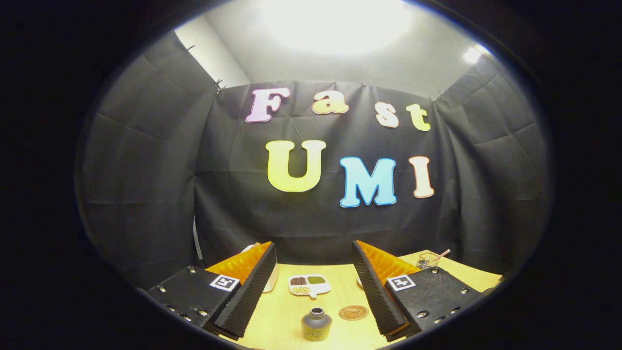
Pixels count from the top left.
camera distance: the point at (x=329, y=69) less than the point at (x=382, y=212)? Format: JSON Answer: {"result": false}
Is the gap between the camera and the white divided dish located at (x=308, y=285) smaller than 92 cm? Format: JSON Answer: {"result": true}
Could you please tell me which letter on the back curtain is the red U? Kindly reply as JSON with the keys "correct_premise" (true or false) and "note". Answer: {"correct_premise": false, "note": "The letter U on the curtain is yellow-green, not red."}
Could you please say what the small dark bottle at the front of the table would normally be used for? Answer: Holding liquid
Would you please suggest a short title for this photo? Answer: Gripper over a tabletop
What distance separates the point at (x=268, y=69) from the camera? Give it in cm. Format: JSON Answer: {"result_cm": 171.0}
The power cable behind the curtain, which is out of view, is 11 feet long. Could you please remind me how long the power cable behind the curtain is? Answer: The power cable behind the curtain is 11 feet long.
